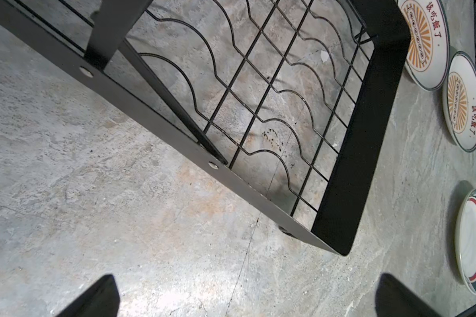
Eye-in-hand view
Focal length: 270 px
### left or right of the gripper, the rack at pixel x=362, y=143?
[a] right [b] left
a

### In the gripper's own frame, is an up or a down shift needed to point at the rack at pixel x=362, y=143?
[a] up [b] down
b

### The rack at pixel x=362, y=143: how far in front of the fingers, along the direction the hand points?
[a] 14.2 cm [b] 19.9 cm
b

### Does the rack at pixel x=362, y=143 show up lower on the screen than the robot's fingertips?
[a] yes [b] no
b

